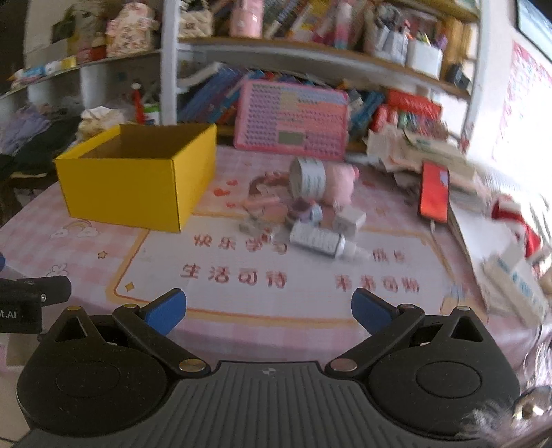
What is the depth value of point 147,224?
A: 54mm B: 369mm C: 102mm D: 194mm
B
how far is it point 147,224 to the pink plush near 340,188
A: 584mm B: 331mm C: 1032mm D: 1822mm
B
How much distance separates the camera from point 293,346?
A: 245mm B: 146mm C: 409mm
A
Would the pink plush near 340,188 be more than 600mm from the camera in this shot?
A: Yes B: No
B
